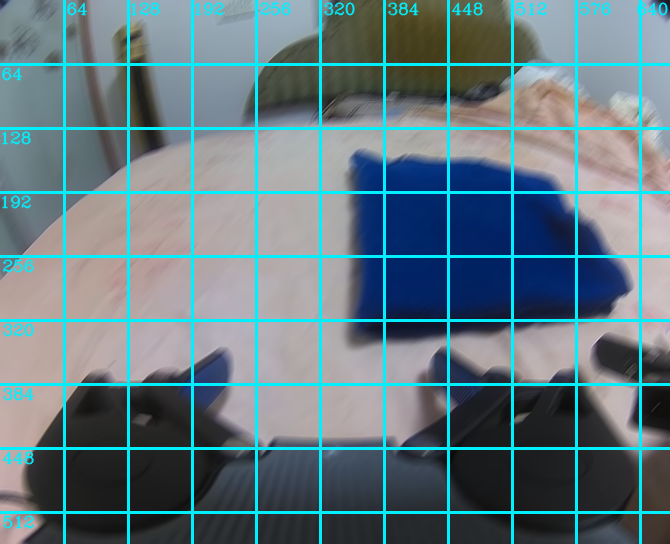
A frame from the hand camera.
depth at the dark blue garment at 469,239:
208mm
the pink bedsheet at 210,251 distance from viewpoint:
267mm
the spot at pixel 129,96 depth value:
868mm
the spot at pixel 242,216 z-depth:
318mm
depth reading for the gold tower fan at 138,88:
869mm
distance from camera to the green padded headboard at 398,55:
1220mm
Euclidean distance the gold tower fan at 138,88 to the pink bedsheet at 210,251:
1124mm
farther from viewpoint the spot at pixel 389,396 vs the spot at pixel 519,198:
the spot at pixel 519,198
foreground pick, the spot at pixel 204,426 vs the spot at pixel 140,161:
the spot at pixel 204,426
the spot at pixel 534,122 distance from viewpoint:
549mm
